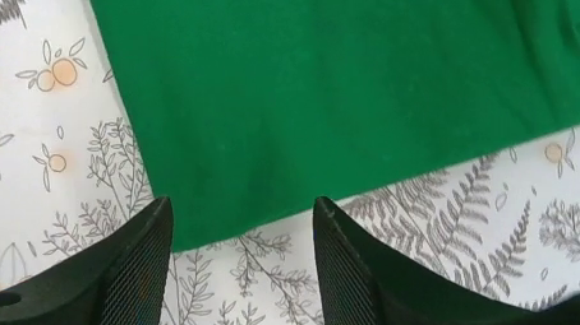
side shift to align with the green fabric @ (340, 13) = Right 4.1 centimeters
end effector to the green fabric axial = 9.7 centimeters
